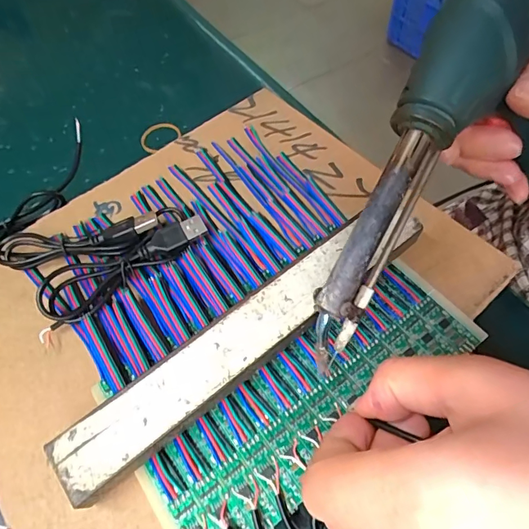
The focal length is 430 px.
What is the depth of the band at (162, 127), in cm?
34.5
